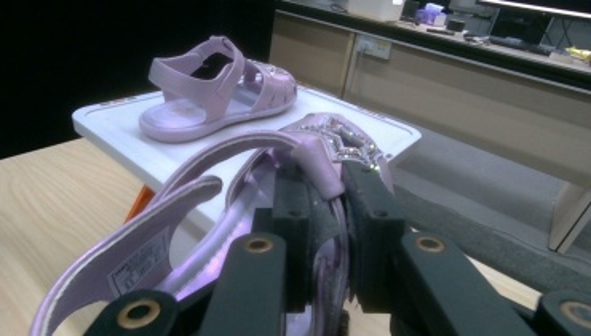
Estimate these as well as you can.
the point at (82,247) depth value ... 38 cm
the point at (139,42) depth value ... 89 cm
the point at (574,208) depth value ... 149 cm
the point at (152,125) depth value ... 28 cm
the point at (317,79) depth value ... 193 cm
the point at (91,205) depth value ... 44 cm
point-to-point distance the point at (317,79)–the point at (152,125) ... 174 cm
